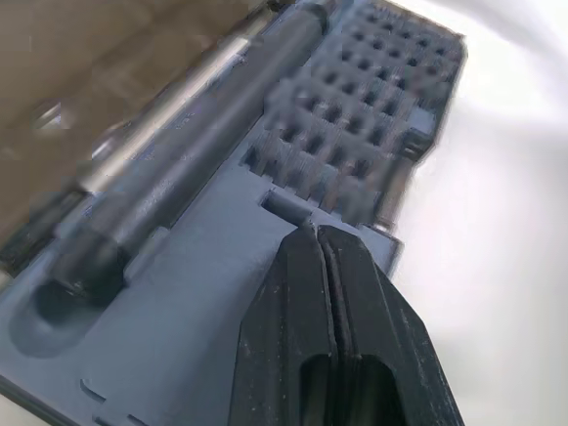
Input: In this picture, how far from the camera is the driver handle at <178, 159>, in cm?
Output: Roughly 10.3 cm
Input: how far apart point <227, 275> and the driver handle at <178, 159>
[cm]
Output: Roughly 3.4 cm
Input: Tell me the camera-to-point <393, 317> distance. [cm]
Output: Roughly 6.3 cm
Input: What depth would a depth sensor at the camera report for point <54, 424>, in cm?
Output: Roughly 8.0 cm
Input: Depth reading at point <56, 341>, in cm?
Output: Roughly 8.3 cm
